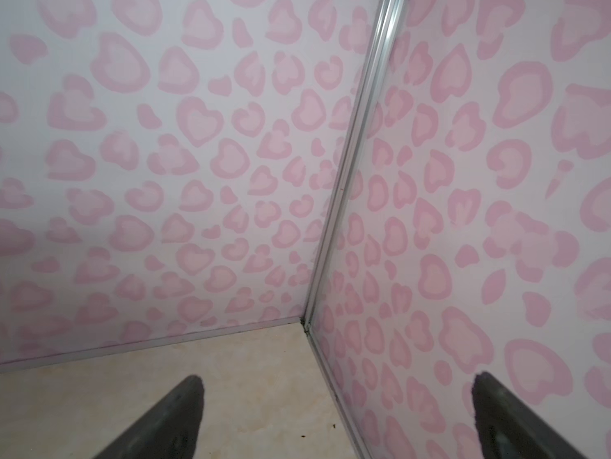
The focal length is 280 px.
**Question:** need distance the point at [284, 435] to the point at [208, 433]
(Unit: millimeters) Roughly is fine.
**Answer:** Close to 135 mm.

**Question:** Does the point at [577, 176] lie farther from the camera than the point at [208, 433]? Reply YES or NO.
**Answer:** NO

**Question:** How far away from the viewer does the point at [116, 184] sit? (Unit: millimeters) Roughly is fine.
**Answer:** Maybe 509 mm.

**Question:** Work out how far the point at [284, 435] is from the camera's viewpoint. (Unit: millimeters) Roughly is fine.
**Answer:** About 527 mm from the camera.

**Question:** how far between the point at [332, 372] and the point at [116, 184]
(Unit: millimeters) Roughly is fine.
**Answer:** Close to 605 mm.

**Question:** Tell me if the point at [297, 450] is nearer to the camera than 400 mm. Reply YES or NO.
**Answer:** NO

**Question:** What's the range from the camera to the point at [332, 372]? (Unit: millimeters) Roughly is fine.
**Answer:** Close to 706 mm.

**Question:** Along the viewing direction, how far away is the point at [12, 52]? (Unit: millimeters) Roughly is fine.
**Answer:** Maybe 405 mm.

